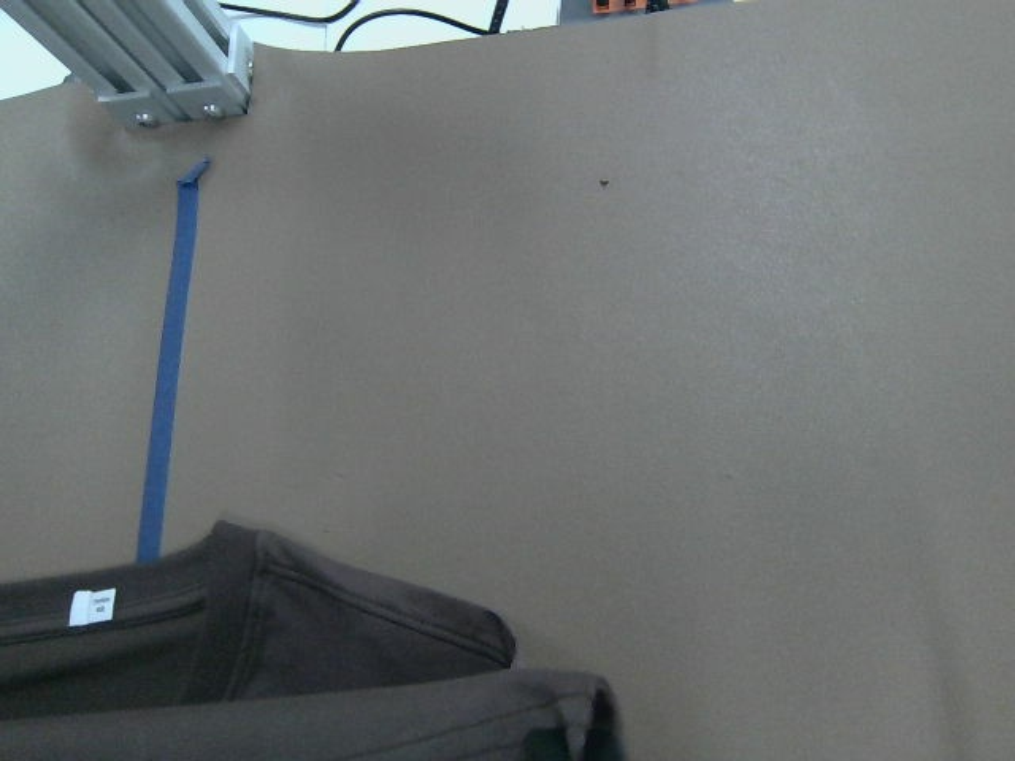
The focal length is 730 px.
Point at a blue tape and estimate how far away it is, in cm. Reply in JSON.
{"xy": [170, 352], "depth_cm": 31.1}
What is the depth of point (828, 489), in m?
0.256
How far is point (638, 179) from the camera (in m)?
0.298
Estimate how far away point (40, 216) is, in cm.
34.1
